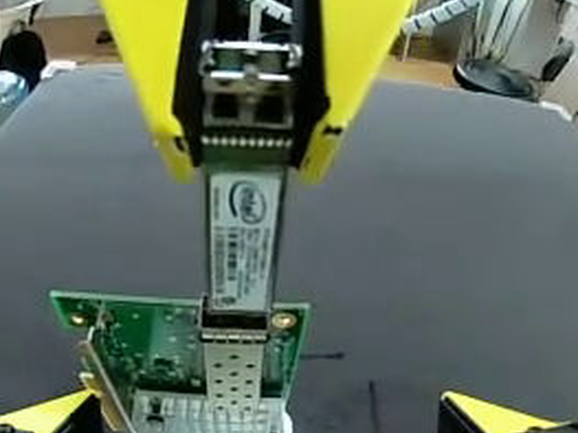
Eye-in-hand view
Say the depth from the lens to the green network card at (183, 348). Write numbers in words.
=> twelve centimetres
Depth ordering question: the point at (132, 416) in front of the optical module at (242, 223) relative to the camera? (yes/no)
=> no
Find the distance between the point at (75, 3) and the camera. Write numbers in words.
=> two hundred sixty-one centimetres
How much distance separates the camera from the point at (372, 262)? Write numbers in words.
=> thirty-three centimetres
